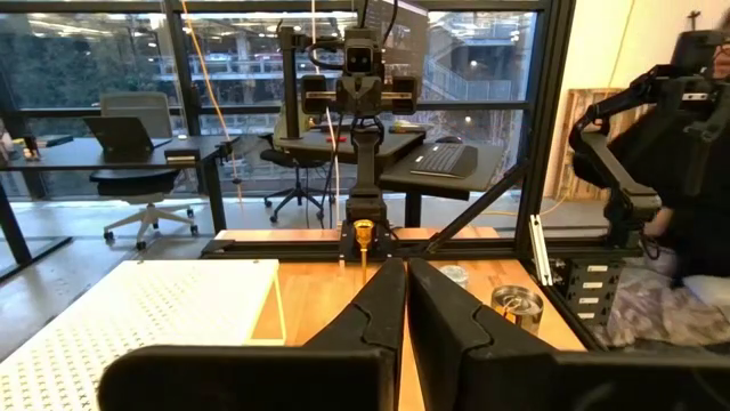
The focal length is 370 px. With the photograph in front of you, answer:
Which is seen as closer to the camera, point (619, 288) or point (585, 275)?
point (585, 275)

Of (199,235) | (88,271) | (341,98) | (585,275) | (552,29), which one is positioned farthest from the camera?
(199,235)

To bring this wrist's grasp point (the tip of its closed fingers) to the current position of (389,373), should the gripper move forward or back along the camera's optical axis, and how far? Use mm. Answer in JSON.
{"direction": "back", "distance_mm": 72}

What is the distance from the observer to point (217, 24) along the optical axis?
314.8 cm

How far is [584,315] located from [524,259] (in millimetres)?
227

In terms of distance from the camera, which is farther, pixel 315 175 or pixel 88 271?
pixel 315 175

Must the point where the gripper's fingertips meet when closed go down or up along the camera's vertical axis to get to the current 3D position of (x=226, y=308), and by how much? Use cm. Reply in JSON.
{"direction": "down", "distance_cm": 10.0}

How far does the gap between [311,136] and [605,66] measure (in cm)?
286.1

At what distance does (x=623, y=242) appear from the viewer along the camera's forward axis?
849mm

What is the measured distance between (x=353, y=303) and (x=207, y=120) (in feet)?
11.968

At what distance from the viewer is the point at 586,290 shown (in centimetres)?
87.0

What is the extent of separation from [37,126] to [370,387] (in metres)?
4.451

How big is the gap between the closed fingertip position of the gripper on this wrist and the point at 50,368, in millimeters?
422

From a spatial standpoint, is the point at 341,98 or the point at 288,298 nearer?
the point at 341,98

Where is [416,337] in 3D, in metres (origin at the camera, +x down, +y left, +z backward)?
(0.031, -0.012, -0.089)

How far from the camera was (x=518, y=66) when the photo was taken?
11.390ft

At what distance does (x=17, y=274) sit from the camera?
232.7cm

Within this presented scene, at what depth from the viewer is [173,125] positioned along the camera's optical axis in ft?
10.940

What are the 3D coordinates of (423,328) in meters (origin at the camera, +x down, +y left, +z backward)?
(0.027, -0.012, -0.083)

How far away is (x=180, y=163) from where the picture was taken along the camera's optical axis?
195.9 centimetres

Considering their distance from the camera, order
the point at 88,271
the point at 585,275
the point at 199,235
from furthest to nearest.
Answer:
the point at 199,235 > the point at 88,271 > the point at 585,275

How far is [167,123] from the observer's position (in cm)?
255.1

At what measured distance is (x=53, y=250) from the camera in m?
2.606

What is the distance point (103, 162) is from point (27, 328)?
3.002ft

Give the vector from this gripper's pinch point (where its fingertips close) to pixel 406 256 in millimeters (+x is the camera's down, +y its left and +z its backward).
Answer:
(88, -77, -736)

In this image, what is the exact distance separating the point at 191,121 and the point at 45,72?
130.1 centimetres

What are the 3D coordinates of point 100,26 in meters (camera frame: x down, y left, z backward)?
(-1.549, 2.273, -3.101)
